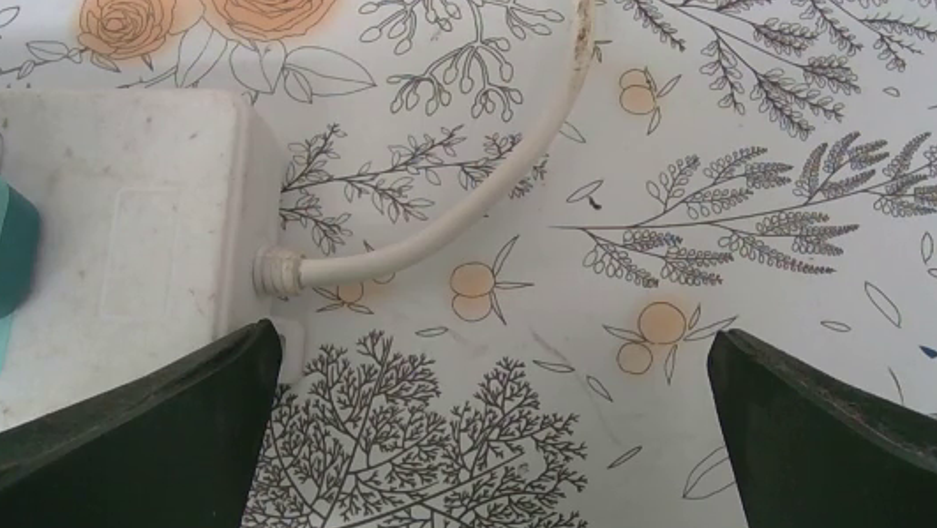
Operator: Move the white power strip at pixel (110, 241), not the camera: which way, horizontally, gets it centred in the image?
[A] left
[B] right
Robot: [B]
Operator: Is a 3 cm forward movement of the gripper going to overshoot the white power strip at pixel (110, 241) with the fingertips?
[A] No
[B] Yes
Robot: [B]
